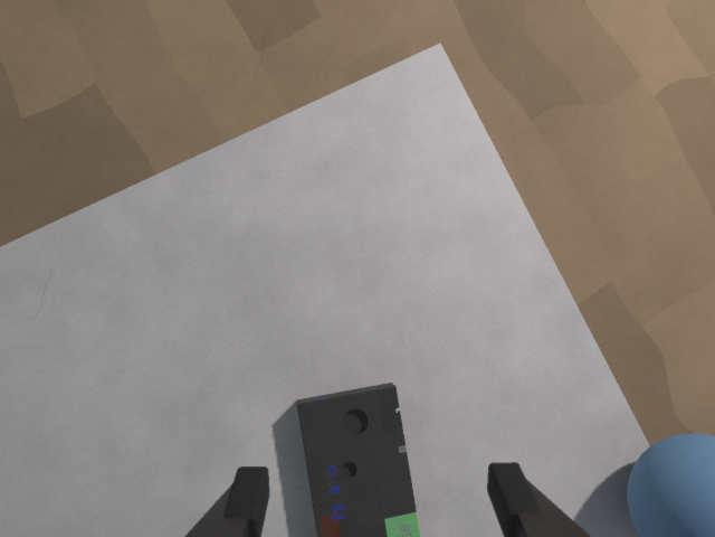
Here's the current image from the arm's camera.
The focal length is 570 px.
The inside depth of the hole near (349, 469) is 0.3 cm.
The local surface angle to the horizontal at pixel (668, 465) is 76°.
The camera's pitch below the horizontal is 82°.
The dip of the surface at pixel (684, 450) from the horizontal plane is 77°.
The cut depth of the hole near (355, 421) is 0.3 cm.
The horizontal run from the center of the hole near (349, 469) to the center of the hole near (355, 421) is 2.3 cm.
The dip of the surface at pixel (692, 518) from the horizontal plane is 49°.
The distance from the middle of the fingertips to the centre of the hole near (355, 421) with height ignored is 1.0 cm.
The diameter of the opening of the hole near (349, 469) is 0.8 cm.
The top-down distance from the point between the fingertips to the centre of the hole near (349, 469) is 3.0 cm.
